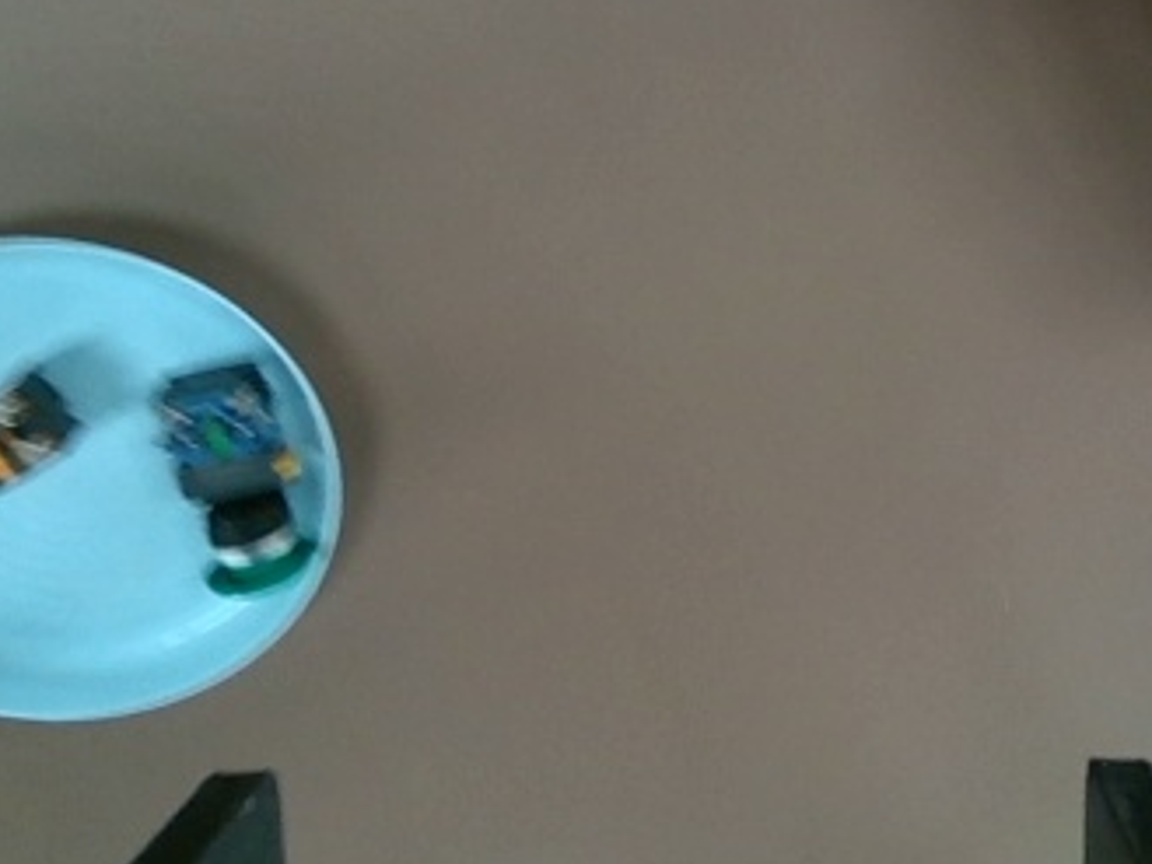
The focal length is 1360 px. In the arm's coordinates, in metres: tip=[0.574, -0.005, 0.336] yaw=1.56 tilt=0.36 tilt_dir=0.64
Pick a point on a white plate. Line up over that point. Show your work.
White plate: at (54, 603)
Spot straight below the gripper: (529, 113)
Gap right in the image ≈ -0.188 m
Gap up in the image ≈ -0.170 m
Image right, in the arm's axes = (cos(yaw), sin(yaw)) = (cos(1.56), sin(1.56)) = (0.011, 1.000)
Image up, in the arm's axes = (-sin(yaw), cos(yaw)) = (-1.000, 0.011)
Move = gap right * image right + gap up * image up = -0.188 * (0.011, 1.000) + (-0.170) * (-1.000, 0.011) = (0.168, -0.190) m
Target = tip + move = (0.574, -0.005) + (0.168, -0.190) = (0.742, -0.195) m
Distance to move = sqrt(0.168^2 + (-0.190)^2) = 0.254 m
Lined up already (within 0.02 m)? 0.254 >= 0.02, so no
